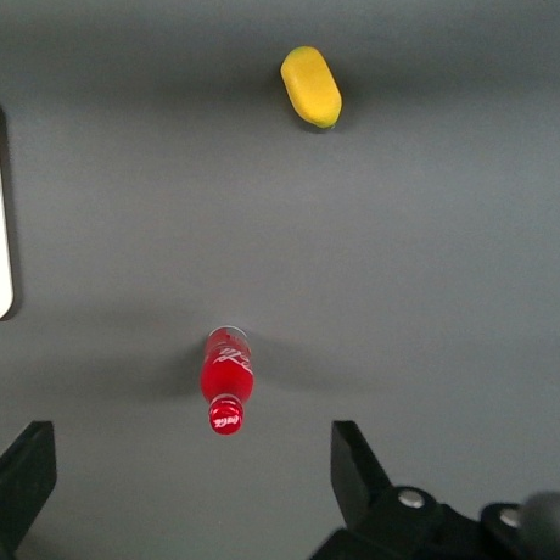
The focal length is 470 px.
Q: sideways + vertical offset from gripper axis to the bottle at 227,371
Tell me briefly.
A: You'd move 17 millimetres right and 77 millimetres down.
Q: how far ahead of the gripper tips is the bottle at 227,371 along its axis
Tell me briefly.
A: The bottle at 227,371 is 269 millimetres ahead.
